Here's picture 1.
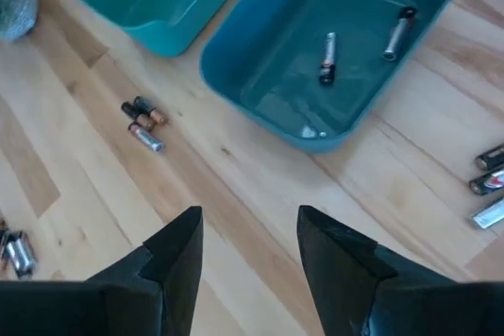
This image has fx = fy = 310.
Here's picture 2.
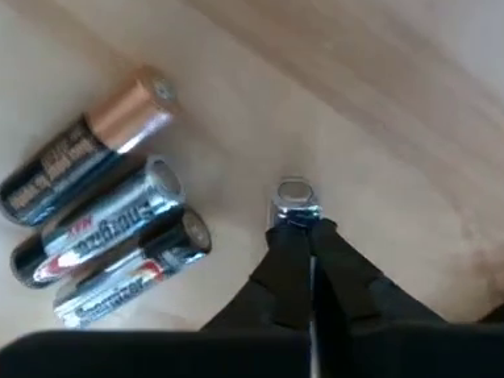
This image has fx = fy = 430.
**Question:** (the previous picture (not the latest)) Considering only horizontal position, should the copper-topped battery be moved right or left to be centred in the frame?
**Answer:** Right

